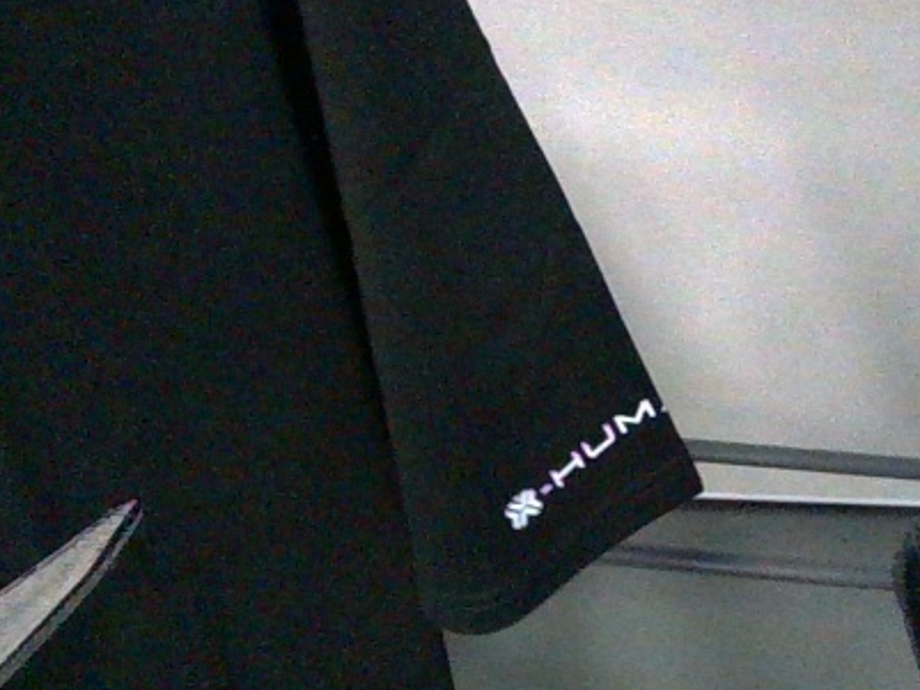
Prompt: Straight-line distance, gripper fingertips to the short sleeve at <505, 310>?
(A) 88 mm
(B) 180 mm
(C) 370 mm
Response: (B)

